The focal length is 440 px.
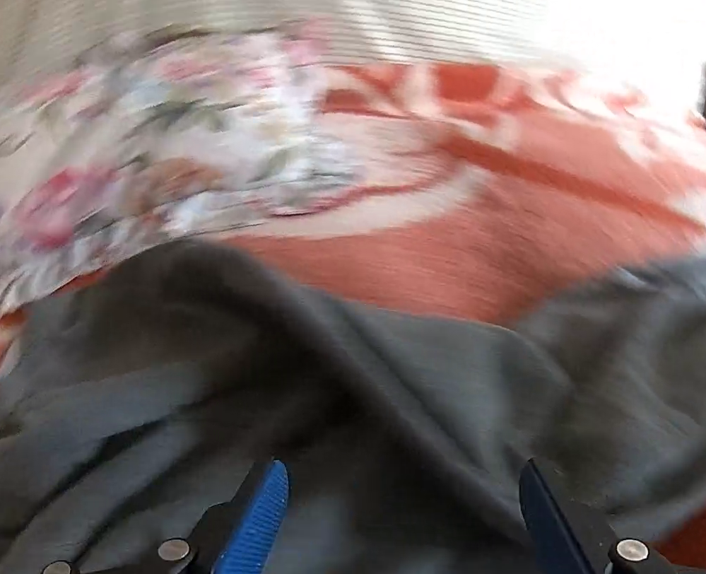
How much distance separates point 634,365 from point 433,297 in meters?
0.139

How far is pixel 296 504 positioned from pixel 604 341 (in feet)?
0.654

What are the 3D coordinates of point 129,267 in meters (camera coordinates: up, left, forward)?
(0.018, 0.155, 0.275)

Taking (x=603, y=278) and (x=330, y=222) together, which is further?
(x=330, y=222)

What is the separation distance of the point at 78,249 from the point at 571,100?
2.353 feet

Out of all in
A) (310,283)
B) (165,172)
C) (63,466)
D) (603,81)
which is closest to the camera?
(63,466)

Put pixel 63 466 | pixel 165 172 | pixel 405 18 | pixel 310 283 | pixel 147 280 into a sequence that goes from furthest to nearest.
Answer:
pixel 405 18
pixel 165 172
pixel 310 283
pixel 147 280
pixel 63 466

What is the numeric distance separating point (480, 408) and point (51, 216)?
0.396 meters

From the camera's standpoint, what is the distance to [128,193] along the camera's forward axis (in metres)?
0.357

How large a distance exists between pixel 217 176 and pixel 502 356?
0.297 metres

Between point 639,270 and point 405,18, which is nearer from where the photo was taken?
point 639,270

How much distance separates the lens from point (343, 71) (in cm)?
51.7

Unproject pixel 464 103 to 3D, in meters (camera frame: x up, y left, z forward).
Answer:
(0.272, -0.154, 0.583)

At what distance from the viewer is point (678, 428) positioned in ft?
0.606

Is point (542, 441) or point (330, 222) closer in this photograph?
point (542, 441)

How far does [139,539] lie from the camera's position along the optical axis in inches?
6.20

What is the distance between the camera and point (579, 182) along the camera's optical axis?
0.406m

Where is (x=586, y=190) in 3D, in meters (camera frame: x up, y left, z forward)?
(0.106, -0.234, 0.393)

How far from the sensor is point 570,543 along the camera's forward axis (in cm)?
6.5

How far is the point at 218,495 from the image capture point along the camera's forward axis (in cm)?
17.5

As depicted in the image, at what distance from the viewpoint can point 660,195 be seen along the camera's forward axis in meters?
0.390

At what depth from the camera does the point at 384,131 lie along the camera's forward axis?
51.0 centimetres

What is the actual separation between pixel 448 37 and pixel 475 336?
1.649 ft
